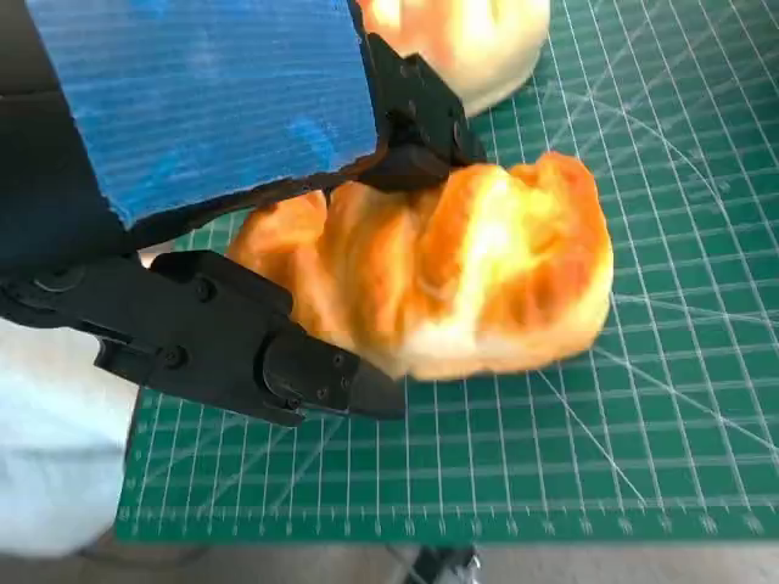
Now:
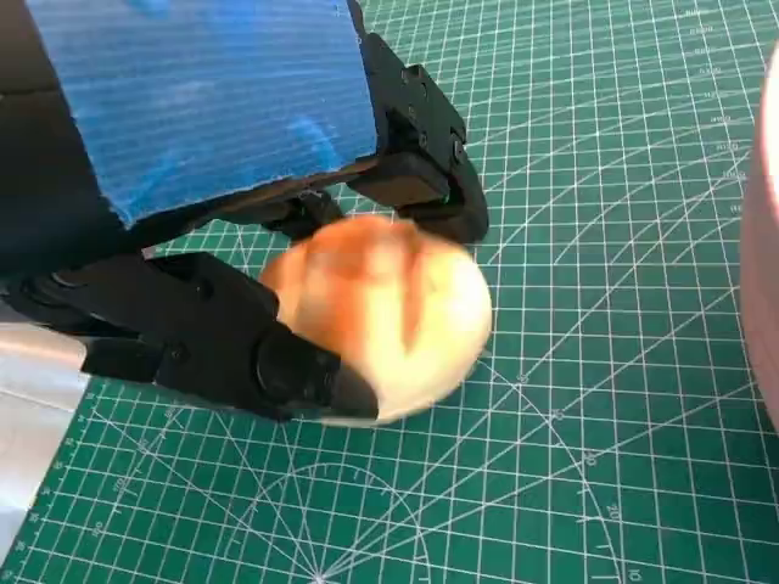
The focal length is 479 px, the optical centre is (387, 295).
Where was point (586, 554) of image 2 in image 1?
[679, 188]
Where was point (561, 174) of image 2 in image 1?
out of view
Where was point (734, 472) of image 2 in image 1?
out of view
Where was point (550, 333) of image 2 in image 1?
[604, 53]
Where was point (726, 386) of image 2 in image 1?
[770, 47]
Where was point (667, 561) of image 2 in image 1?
[748, 173]
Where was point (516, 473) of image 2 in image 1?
[603, 153]
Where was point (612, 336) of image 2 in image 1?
[660, 41]
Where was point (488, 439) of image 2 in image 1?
[571, 138]
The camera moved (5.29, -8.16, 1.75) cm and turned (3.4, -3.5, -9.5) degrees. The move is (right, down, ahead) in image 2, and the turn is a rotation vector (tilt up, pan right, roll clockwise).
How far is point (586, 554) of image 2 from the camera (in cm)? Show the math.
Same point in image 1: (679, 188)
Lens distortion: small
Corrected for the turn = (679, 188) rotated by (-3.4, 3.5, 9.5) degrees = (730, 267)
Shift in y = 267 - 554 = -287 px
Pixels from centre = 267 - 295 = -28 px
Depth = (focal length × move down - pixels from centre × move ahead) / shift = (479 × (-8.16) - (-28) × 1.75) / (-287) = (-3908.64 - (-49)) / (-287) = -3859.64 / (-287) = 13.4 cm
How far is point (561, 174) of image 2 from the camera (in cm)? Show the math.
Same point in image 1: out of view, so can't triangulate
Depth by eye ≈ 20.3 cm
